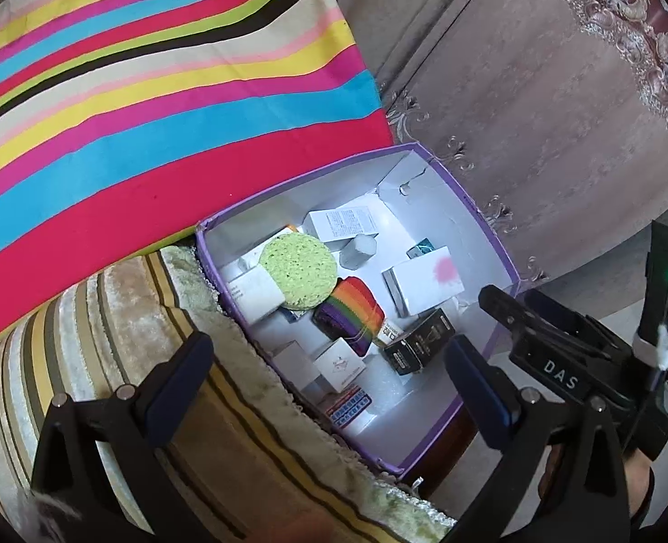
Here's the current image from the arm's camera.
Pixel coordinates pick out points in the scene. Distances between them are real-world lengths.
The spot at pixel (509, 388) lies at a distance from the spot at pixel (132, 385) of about 0.118 m.
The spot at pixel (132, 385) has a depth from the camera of 0.065 m.
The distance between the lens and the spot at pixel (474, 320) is 0.332 m.
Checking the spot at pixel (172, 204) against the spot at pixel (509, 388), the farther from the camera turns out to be the spot at pixel (172, 204).
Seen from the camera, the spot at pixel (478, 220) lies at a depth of 0.325 m.
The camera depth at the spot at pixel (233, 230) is 0.218 m.
